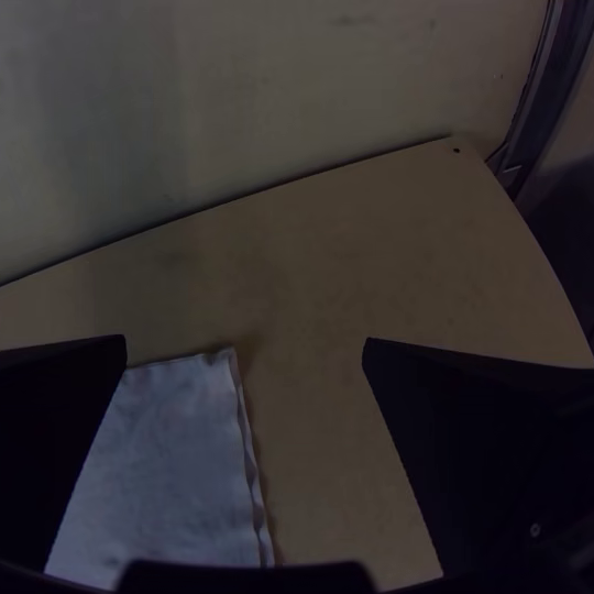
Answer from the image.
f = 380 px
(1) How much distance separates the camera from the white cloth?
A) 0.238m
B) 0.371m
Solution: A) 0.238m
